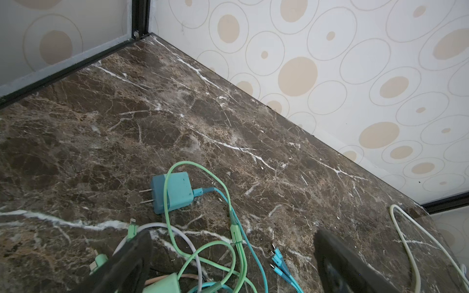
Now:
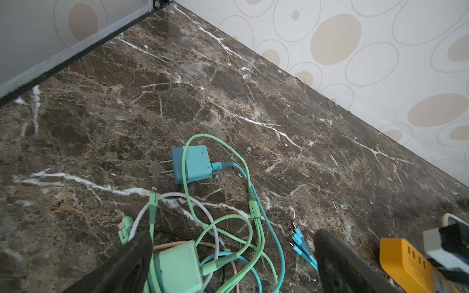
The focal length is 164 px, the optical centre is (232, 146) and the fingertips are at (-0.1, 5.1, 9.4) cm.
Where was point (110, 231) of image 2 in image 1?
[80, 274]
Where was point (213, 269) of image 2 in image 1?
out of view
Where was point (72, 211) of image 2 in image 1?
[33, 255]
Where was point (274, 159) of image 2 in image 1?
[252, 182]
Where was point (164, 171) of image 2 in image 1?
[143, 201]
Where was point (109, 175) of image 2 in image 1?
[80, 209]
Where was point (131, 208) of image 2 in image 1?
[105, 244]
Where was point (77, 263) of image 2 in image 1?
out of view
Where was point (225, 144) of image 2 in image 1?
[205, 169]
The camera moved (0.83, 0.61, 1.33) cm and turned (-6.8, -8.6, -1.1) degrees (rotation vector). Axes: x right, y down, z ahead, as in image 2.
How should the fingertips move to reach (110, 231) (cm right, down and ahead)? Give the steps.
Match in image 1: (80, 274)
Lens distortion: small
Without the rotation = (80, 274) rotated by (6.8, 8.6, 1.1) degrees = (127, 232)
Disparity in x = 127 - 110 = 17 px
Pixels from centre = 127 - 232 = -105 px
Depth = (focal length * move right - pixels from centre * move ahead) / disparity = (164 * 0.83 - (-105) * 1.33) / 17 = (136.12 - (-139.65)) / 17 = 275.77 / 17 = 16.2 cm
Right of the camera ≈ -12.0 cm
Down from the camera ≈ 7.9 cm
Offset = (right, down, depth) - fingertips = (-12.0, 7.9, 16.2) - (-0.1, 5.1, 9.4) = (-11.9, 2.8, 6.8) cm
Between the fingers? no
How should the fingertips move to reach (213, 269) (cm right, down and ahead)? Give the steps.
Match in image 1: out of view, so can't triangulate
Depth by eye ≈ 16.2 cm
Right of the camera ≈ -1.8 cm
Down from the camera ≈ 11.3 cm
Offset = (right, down, depth) - fingertips = (-1.8, 11.3, 16.2) - (-0.1, 5.1, 9.4) = (-1.7, 6.2, 6.8) cm
Between the fingers? no
